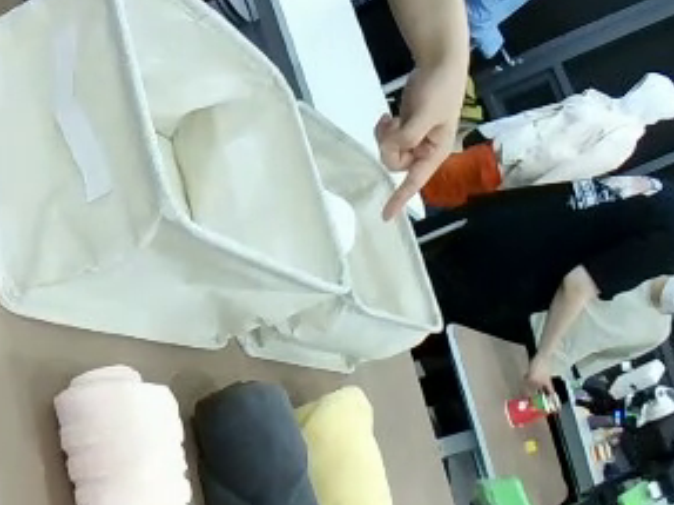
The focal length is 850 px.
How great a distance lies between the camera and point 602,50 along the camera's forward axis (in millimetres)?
4153

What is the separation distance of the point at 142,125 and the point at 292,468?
282 mm

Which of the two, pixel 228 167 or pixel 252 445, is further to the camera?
pixel 228 167

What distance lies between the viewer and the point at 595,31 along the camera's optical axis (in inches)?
163.42

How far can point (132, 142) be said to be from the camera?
0.468 m

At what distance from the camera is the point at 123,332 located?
23.08 inches

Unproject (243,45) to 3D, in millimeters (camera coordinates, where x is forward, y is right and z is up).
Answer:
(686, -75, 171)

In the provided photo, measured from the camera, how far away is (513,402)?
247.5 centimetres

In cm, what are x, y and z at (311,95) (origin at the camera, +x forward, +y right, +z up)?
(132.5, -3.8, 24.7)

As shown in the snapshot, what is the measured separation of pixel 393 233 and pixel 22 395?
1.986ft

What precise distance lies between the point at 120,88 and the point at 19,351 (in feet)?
0.557

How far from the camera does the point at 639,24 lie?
13.332 ft

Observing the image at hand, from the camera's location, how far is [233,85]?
72.5 centimetres

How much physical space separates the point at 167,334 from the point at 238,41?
0.243 meters

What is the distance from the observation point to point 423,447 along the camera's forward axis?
1.150 metres

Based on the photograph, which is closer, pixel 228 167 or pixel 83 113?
pixel 83 113

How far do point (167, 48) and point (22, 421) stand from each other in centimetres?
31.5

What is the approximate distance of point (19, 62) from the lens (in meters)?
0.528

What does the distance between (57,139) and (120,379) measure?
154 millimetres

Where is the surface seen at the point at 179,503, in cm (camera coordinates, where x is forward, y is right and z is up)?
(47.7, -9.0, -14.7)
